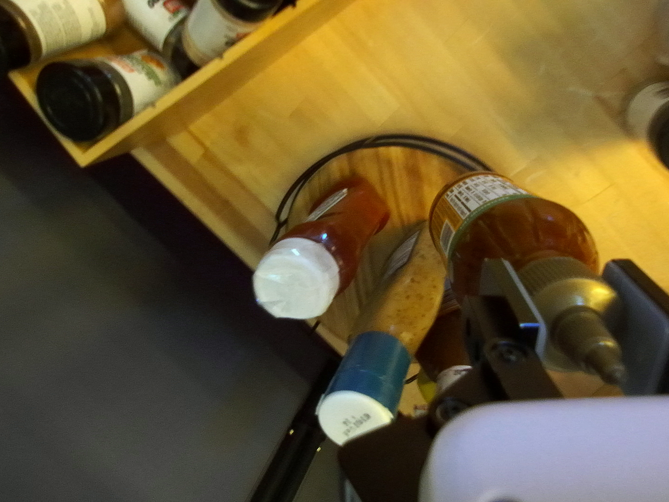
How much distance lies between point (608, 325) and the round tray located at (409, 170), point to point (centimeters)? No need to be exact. 29
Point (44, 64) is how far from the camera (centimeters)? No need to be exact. 37
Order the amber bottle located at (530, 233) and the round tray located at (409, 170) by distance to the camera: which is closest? amber bottle
